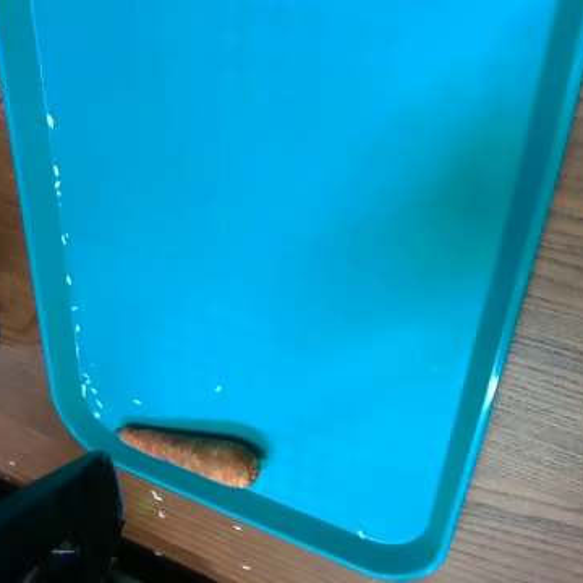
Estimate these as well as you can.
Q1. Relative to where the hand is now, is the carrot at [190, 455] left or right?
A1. Left

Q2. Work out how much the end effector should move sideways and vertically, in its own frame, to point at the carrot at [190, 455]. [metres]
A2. Left by 0.118 m / down by 0.171 m

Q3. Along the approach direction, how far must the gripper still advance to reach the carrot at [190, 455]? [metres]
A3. 0.195 m

